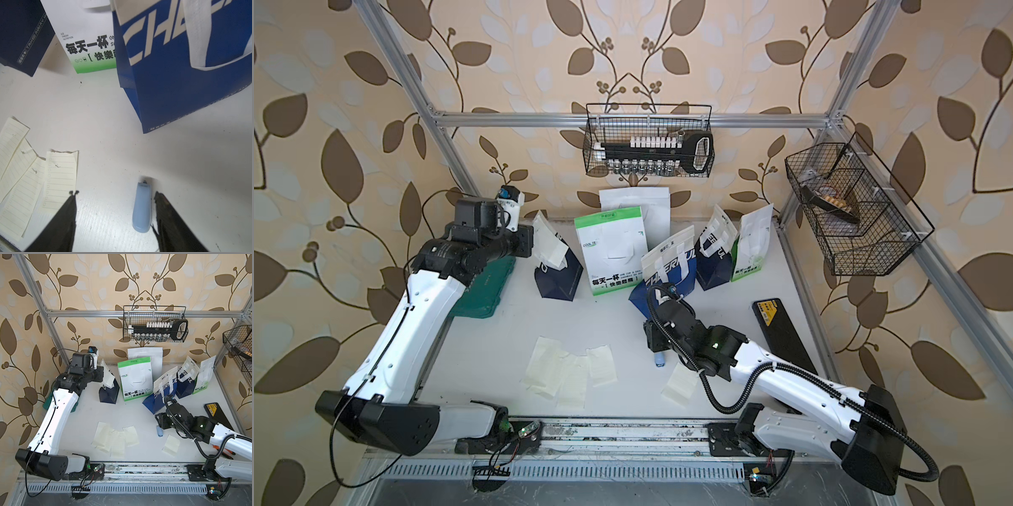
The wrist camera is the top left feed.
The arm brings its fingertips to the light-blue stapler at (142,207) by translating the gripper 4.0 cm to the right, 10.5 cm down and 7.0 cm forward.
